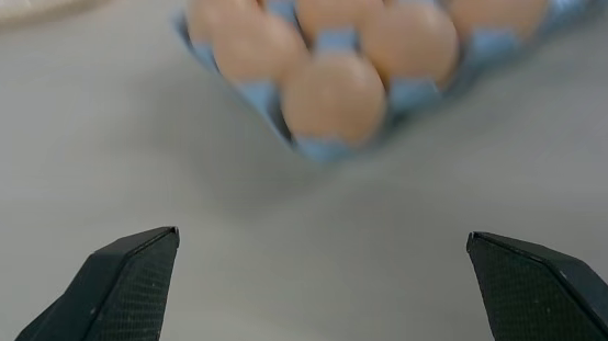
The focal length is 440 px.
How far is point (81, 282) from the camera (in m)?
0.069
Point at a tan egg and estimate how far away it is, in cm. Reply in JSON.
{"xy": [333, 99], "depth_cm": 19.1}
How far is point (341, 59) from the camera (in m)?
0.197
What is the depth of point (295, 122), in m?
0.193
